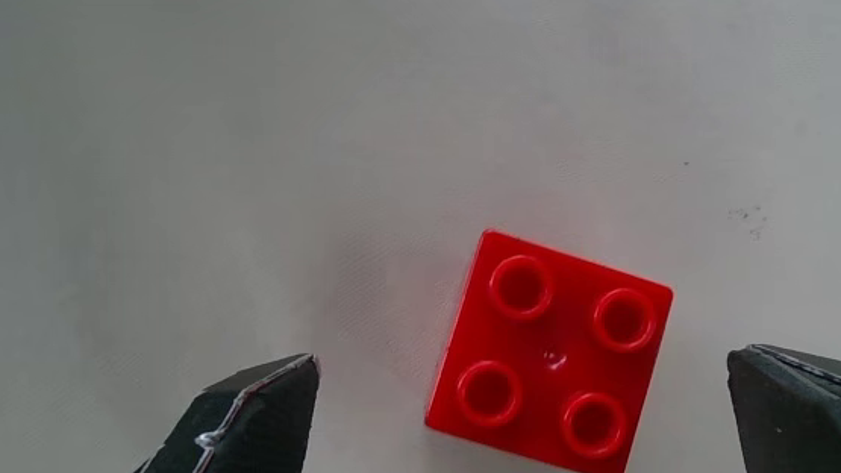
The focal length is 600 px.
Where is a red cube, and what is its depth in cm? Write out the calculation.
Location: (550, 353)
Edges: (521, 455), (579, 258)
Size in the image = sqrt((579 - 521)^2 + (455 - 258)^2) = 205 px
Actual size ≈ 3.4 cm
Depth = focal length * actual size / size in the image = 600 * 3.4 / 205 = 10.0 cm
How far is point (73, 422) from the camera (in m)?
0.109
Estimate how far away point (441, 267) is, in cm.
11.7
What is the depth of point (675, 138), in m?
0.127
